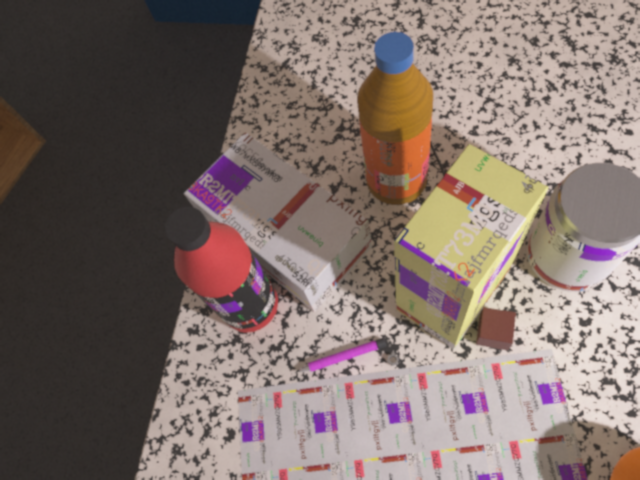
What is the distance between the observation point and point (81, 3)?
2.161 metres

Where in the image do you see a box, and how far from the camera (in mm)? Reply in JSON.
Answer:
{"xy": [283, 219], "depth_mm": 551}

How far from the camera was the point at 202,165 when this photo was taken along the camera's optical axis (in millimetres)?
1805

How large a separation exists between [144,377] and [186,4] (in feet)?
4.050

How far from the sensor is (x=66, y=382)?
1583 millimetres

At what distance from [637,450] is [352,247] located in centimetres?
28.5

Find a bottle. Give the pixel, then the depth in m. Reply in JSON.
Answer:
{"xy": [221, 270], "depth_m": 0.449}

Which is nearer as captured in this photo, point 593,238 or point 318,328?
point 593,238

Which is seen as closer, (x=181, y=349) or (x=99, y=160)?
(x=181, y=349)

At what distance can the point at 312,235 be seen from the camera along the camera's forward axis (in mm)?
541

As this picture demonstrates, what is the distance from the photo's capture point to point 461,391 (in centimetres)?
53.1

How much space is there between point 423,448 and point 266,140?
37.0 cm

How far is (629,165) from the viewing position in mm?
598

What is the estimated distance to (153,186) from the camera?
70.79 inches

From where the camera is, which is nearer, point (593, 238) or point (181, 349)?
point (593, 238)

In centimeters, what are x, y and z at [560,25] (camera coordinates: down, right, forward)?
(-25.1, 28.1, 67.9)

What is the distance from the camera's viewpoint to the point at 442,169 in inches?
24.42

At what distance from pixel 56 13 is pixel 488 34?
197.6cm

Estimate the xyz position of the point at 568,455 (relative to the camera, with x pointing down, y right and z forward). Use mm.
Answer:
(185, 213, 499)
